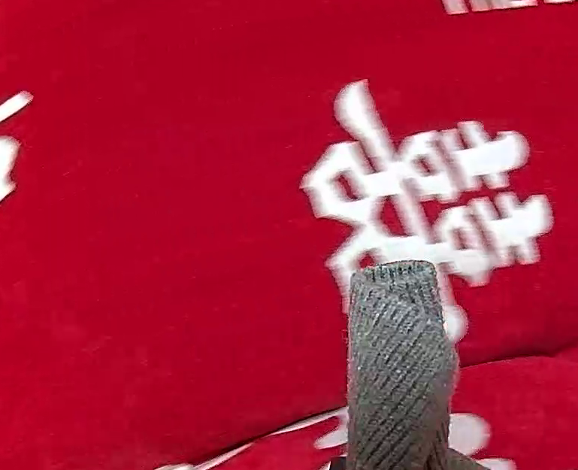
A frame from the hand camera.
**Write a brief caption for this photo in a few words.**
Grey knit against printed red fabric

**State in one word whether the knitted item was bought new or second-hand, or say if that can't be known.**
Unknown

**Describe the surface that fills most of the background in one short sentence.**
It is a red fabric surface with white lettering-like markings.

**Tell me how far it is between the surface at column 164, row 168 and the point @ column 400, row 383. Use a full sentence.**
A string stretched from the surface at column 164, row 168 to the point @ column 400, row 383 would measure 0.30m.

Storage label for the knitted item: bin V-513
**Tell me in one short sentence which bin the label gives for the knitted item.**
The label gives bin V-513 for the knitted item.

